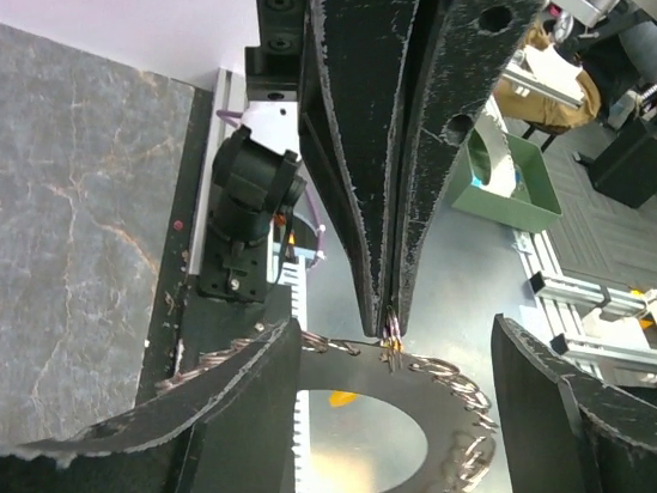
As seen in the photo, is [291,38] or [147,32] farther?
[147,32]

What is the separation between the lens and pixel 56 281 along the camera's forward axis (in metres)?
0.508

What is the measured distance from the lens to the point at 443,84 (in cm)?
12.3

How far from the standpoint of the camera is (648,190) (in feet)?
9.883

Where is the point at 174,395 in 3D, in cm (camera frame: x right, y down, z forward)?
(-2.6, 2.5, 9.1)

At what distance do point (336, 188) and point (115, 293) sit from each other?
0.406 meters

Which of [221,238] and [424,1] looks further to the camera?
[221,238]

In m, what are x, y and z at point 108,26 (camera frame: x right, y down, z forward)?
(-0.286, -0.289, 0.732)

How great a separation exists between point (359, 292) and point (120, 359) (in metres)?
0.372

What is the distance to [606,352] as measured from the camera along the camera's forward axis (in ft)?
2.336

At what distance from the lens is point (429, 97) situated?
126 mm

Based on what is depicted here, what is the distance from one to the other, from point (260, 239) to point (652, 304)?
686 mm

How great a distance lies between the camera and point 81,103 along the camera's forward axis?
0.658 meters

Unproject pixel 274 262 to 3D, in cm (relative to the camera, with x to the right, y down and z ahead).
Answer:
(-6.0, 1.9, 61.8)

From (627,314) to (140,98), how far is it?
0.821m

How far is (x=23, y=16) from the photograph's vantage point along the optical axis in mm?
713

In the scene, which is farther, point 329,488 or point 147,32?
point 147,32

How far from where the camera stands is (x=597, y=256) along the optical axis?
2.512 m

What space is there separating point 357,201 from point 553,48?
143.2cm

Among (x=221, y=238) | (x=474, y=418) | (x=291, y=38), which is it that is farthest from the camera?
(x=221, y=238)

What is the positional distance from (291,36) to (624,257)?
295.6cm

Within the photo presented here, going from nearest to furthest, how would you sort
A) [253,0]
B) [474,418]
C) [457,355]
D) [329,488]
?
1. [474,418]
2. [329,488]
3. [457,355]
4. [253,0]

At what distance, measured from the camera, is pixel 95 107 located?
66.2 cm
